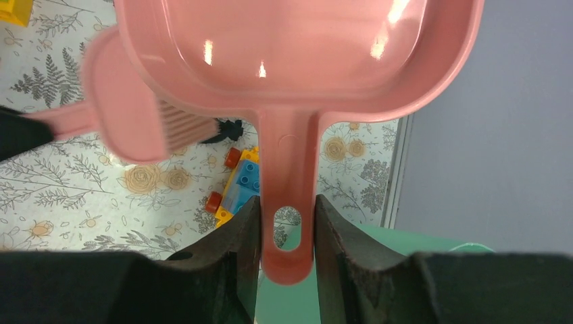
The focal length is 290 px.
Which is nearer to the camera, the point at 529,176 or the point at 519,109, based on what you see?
the point at 529,176

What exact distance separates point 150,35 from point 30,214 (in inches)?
12.83

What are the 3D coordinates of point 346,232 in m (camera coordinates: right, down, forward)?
(0.018, 0.022, 0.094)

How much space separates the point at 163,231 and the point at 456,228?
422 millimetres

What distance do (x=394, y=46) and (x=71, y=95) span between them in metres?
0.368

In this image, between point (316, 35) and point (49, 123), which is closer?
point (316, 35)

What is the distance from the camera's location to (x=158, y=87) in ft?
0.384

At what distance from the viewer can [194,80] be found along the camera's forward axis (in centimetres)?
13.5

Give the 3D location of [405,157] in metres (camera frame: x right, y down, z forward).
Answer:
(0.209, -0.014, 0.527)

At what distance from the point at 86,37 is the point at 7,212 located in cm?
21.7

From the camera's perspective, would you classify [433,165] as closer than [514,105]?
No

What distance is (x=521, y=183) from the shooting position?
1.222 feet

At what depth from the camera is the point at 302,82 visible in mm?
146

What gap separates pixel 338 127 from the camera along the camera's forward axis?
0.471 m

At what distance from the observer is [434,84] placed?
0.396 feet

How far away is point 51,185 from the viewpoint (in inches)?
13.02

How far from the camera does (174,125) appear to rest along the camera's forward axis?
276mm
